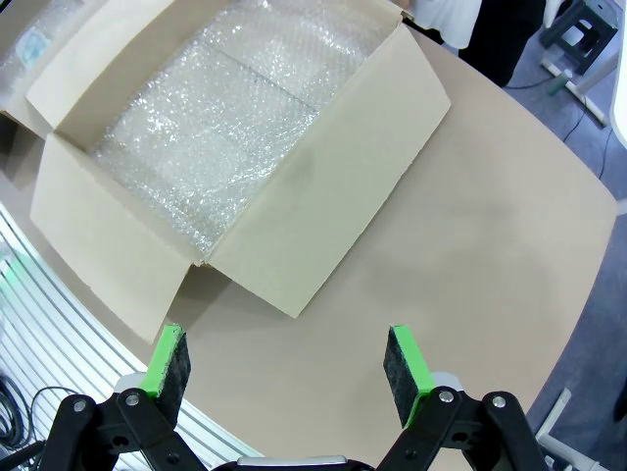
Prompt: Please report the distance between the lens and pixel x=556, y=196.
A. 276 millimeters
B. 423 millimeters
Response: B.

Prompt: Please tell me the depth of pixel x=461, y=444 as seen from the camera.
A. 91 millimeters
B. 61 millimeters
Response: A.

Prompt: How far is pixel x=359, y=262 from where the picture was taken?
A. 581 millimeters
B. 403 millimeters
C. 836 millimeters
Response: B.

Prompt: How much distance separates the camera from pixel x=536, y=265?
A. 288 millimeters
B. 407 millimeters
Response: B.

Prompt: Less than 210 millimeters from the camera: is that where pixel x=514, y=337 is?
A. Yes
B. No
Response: B.

